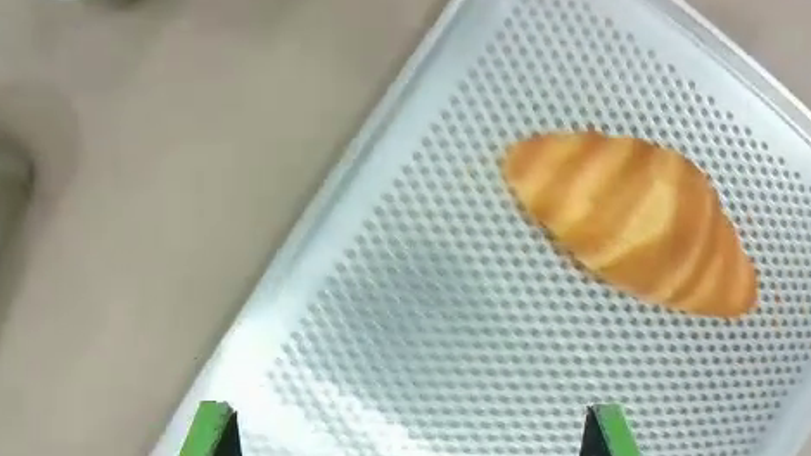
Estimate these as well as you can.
> How about the bread @ (625, 202), does it exceed 10 cm across?
no
> what is distance of the perforated metal tray @ (412, 363) to the camera
30.5 cm
> How far back from the lens is the bread @ (625, 202)?
26.0 cm
